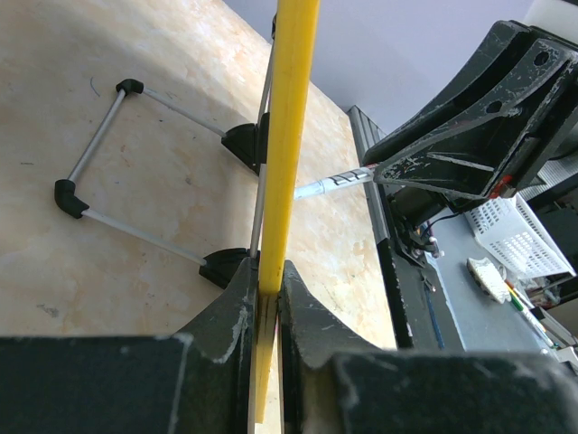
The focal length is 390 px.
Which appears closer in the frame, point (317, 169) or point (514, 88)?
point (514, 88)

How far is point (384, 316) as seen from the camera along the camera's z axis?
1.375 ft

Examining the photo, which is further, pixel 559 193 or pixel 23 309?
pixel 559 193

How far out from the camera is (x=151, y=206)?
0.878 feet

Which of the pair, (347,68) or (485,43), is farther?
(347,68)

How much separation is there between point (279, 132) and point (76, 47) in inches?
12.05

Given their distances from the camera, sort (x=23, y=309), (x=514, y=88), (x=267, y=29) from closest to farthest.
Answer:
(x=23, y=309), (x=514, y=88), (x=267, y=29)

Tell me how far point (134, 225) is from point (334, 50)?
0.621 m

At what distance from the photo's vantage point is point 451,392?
32mm

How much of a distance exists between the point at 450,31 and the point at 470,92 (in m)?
0.562

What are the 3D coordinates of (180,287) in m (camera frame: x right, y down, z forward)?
(-0.070, 0.046, 0.247)

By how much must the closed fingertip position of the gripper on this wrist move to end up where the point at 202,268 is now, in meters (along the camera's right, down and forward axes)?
(-0.051, 0.016, 0.117)

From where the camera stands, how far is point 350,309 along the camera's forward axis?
1.245ft

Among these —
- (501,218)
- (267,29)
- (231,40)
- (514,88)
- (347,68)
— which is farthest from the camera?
(501,218)

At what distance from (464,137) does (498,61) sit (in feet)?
0.158

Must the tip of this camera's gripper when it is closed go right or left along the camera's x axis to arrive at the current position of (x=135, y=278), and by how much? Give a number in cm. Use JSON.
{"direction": "left", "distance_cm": 8.3}

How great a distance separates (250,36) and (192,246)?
0.456m

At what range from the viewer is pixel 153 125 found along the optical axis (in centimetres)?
31.8

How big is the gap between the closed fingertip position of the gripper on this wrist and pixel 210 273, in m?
0.126

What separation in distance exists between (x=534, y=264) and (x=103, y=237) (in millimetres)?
998

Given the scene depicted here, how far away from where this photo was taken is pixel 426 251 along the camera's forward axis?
1.937 ft

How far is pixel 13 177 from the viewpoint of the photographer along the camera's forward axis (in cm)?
20.6

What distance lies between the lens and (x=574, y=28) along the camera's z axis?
226mm

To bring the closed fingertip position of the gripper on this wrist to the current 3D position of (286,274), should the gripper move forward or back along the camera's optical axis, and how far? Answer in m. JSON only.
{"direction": "back", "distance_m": 0.022}

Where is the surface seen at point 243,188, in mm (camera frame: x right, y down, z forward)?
(-43, -26, 362)

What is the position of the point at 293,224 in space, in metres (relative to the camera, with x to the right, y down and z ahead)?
(0.004, 0.008, 0.390)

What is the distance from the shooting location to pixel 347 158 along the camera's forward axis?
2.011 ft
